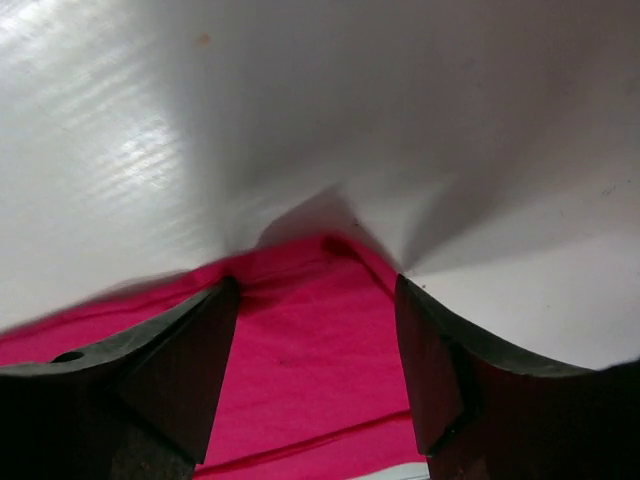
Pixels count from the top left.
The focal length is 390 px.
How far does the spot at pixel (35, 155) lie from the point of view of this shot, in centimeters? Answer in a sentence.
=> The spot at pixel (35, 155) lies at roughly 10.1 centimetres from the camera.
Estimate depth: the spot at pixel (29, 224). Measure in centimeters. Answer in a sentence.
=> The z-distance from the camera to the spot at pixel (29, 224) is 11.8 centimetres.
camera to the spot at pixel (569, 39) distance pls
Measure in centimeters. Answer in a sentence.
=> The distance between the camera and the spot at pixel (569, 39) comes out to 9.0 centimetres.
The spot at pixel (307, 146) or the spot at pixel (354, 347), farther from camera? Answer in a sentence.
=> From the camera's viewpoint, the farther of the spot at pixel (307, 146) and the spot at pixel (354, 347) is the spot at pixel (354, 347).
